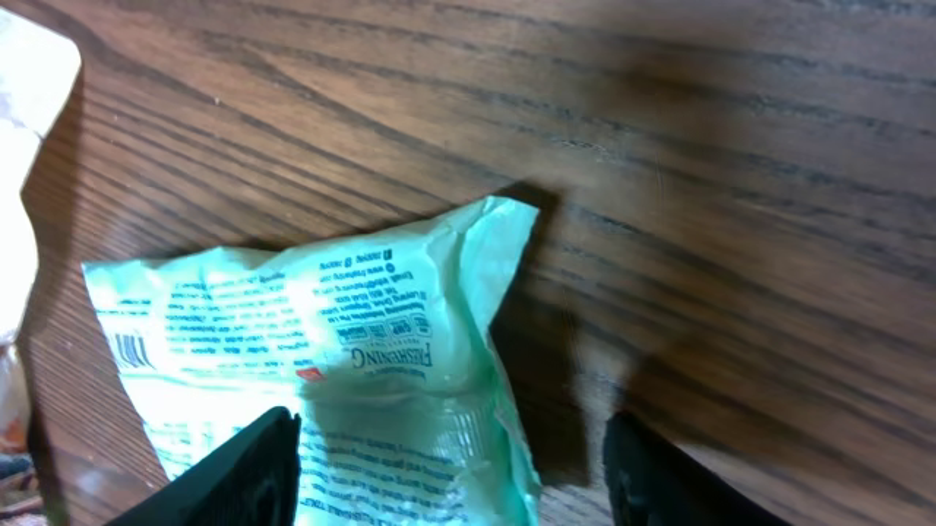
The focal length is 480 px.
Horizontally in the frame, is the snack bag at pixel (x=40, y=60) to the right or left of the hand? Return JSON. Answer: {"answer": "left"}
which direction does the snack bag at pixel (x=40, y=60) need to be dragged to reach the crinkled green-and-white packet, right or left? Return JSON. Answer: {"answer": "right"}
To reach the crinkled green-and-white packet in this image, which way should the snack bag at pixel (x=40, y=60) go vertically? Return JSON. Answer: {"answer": "down"}
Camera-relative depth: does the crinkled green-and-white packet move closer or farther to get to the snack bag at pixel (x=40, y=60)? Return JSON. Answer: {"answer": "farther"}
